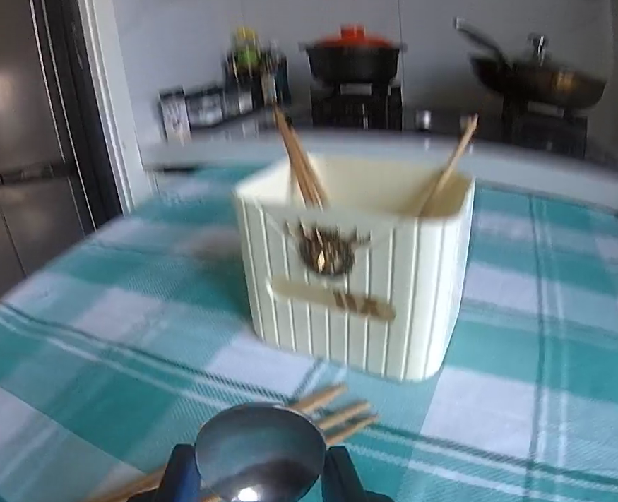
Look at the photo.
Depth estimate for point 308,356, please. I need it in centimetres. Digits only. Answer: 33.1
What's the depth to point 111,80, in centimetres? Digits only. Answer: 78.0
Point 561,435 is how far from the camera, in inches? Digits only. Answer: 9.5
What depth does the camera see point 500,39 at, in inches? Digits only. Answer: 40.3
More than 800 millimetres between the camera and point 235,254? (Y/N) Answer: N.
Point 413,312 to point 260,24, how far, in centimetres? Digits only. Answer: 124.6
